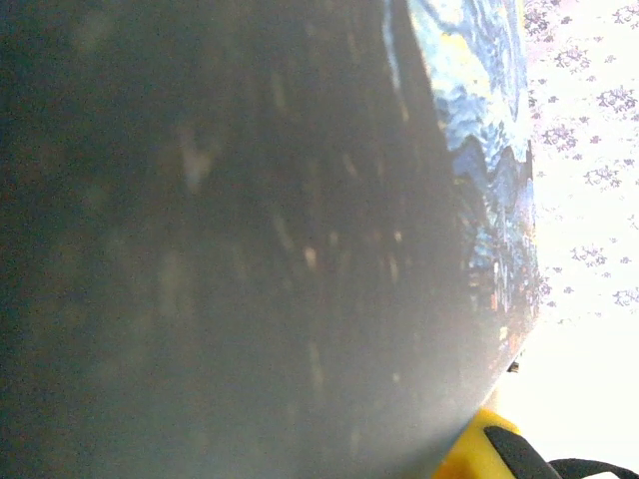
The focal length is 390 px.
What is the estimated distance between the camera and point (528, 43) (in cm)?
61.0

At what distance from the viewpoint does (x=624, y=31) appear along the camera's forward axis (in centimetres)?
55.8

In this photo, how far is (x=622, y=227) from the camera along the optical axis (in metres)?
0.573

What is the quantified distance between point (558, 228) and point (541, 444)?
13.94 inches

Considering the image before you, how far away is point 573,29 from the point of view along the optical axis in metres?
0.583

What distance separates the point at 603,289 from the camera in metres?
0.586

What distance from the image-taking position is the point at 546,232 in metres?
0.615

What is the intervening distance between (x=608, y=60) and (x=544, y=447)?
60.8cm

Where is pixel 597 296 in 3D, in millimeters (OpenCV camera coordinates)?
(416, 87, 590)

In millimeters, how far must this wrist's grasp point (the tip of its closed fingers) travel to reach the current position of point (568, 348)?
657

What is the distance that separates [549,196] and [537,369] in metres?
0.280

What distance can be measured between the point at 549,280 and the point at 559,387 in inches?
6.74

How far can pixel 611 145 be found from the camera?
1.878 ft

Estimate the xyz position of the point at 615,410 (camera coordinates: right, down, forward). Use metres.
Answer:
(0.442, 0.259, 0.588)

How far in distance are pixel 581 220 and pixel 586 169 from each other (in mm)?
77

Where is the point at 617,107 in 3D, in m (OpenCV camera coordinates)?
(0.429, -0.195, 0.567)

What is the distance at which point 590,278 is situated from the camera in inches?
23.35

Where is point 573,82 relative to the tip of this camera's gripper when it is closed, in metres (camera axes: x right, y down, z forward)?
(0.377, -0.275, 0.495)

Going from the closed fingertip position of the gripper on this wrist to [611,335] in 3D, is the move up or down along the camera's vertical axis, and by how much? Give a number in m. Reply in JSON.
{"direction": "down", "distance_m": 0.110}

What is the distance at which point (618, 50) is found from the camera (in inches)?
22.15

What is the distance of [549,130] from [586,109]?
0.055 meters
